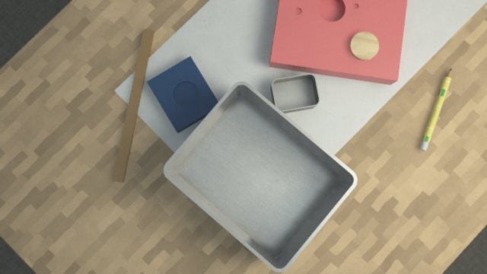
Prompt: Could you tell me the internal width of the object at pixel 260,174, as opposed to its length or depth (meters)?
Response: 0.17 meters.

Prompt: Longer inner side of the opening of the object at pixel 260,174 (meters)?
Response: 0.21 meters.

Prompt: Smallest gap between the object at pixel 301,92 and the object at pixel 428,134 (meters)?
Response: 0.18 meters.

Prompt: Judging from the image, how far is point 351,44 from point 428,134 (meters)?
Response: 0.19 meters.

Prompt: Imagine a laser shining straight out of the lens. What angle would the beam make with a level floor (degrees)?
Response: 85 deg.

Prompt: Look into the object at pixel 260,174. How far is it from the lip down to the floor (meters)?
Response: 0.08 meters.

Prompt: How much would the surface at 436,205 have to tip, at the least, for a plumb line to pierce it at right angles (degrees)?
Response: 0 deg.

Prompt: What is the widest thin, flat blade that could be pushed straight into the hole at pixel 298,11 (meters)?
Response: 0.01 meters.

